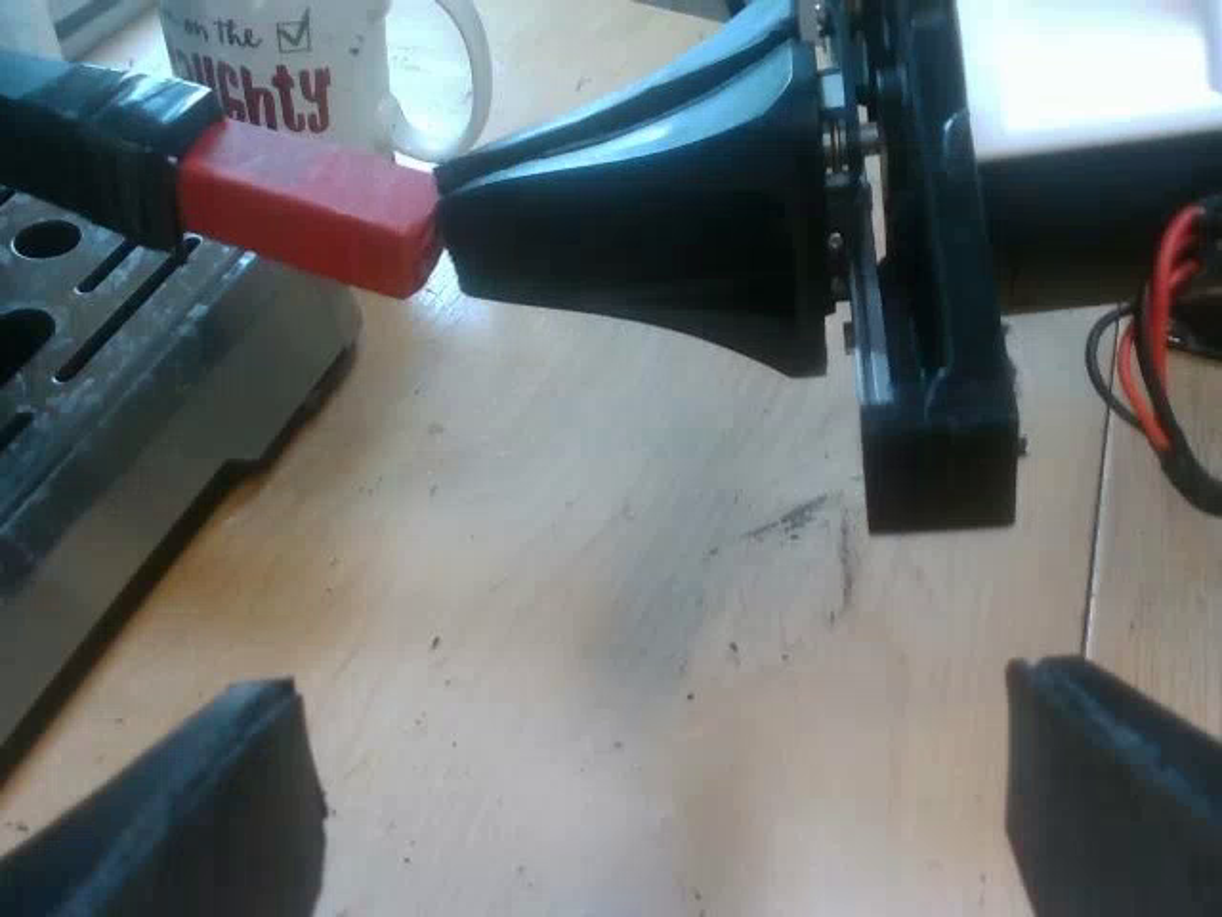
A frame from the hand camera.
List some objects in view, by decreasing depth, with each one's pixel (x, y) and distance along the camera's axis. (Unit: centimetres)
1. white mug: [302, 67], 41.0 cm
2. metal drip tray: [132, 379], 30.7 cm

